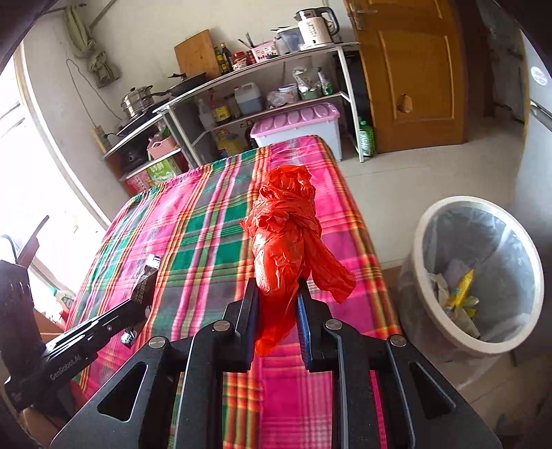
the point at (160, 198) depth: 18.3 inches.
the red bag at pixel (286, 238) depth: 4.6 inches.
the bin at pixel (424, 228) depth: 9.1 inches.
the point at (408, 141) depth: 42.9 inches.
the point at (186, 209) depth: 14.6 inches.
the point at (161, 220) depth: 14.9 inches.
